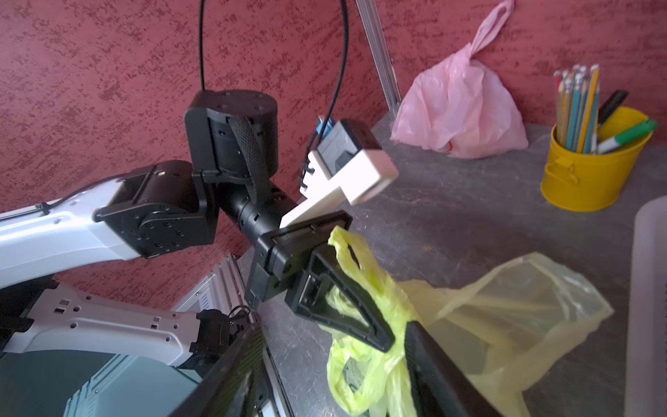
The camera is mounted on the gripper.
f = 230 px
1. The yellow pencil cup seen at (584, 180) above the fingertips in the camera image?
Yes.
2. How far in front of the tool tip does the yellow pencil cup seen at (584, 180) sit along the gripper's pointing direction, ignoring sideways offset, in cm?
25.1 cm.
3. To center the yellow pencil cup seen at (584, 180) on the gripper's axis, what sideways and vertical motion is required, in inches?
Right by 14.1 in, down by 1.2 in.
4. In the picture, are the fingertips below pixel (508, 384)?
No.
